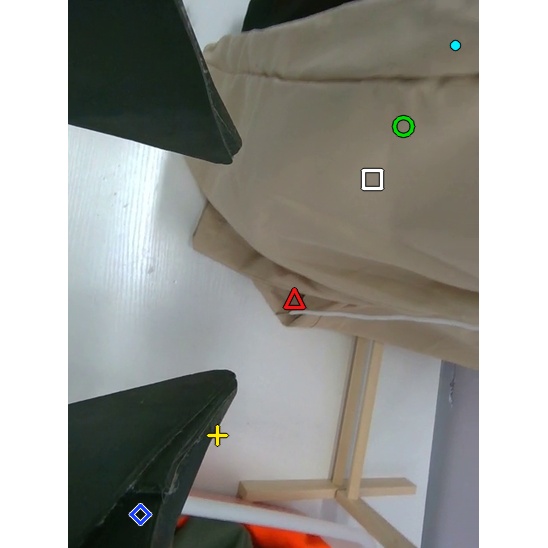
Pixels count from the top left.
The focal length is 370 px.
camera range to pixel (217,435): 41.3 centimeters.
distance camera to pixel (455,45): 11.4 centimeters.
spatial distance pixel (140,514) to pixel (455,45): 14.8 centimeters.
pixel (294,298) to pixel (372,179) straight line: 26.9 centimeters.
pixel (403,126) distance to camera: 13.9 centimeters.
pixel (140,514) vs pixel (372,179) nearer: Pixel (140,514).
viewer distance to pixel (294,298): 42.5 centimeters.
